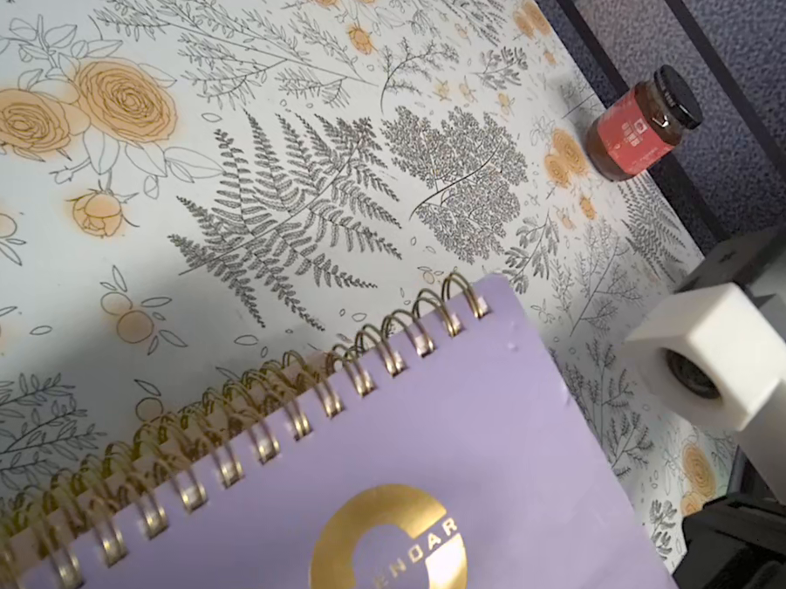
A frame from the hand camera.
Operator: teleop here, will the amber bottle near (644, 124) fit between the pads at 10cm open? Format: JSON
Robot: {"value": true}
Operator: What's the camera depth reading for the amber bottle near (644, 124) (centimetres)? Format: JSON
Robot: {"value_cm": 49.4}
